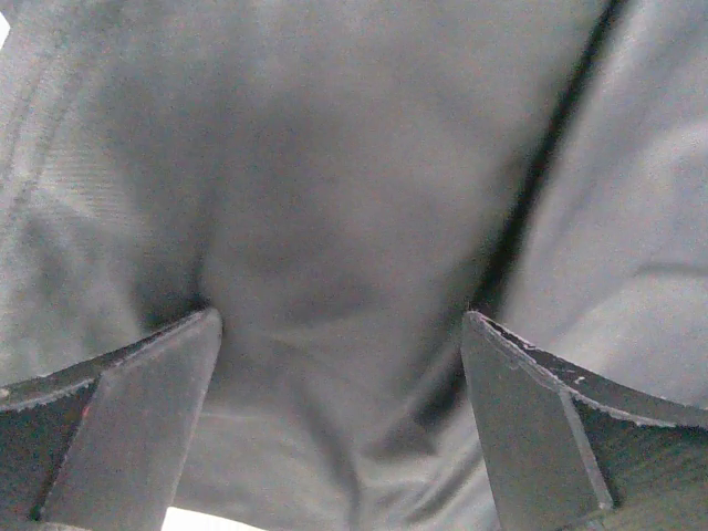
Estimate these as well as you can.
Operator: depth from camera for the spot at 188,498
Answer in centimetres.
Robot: About 17.5 centimeters
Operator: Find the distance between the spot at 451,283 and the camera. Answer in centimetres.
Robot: About 16.7 centimeters
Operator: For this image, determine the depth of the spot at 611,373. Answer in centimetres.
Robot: About 22.7 centimeters
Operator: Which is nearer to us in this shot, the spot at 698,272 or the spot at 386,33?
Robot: The spot at 386,33
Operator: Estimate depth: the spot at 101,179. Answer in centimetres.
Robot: About 12.3 centimeters
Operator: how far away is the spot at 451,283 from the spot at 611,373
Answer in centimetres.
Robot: About 12.6 centimeters
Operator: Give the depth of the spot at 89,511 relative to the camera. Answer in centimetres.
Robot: About 8.1 centimeters
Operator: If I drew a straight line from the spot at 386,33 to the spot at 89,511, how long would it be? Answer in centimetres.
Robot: About 13.3 centimeters
